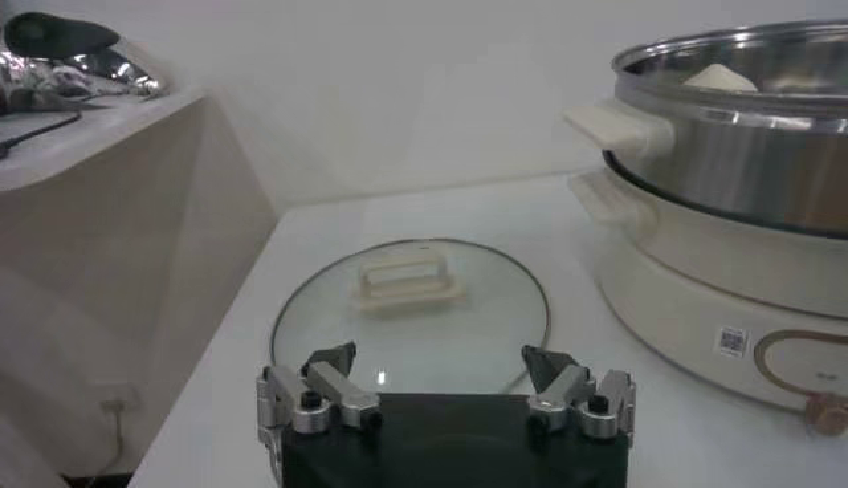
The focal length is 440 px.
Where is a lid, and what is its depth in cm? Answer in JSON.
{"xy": [437, 304], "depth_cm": 45.6}
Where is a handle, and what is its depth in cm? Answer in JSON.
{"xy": [626, 131], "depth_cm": 28.0}
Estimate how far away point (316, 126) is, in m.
0.65
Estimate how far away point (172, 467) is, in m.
0.33
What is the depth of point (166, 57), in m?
0.60
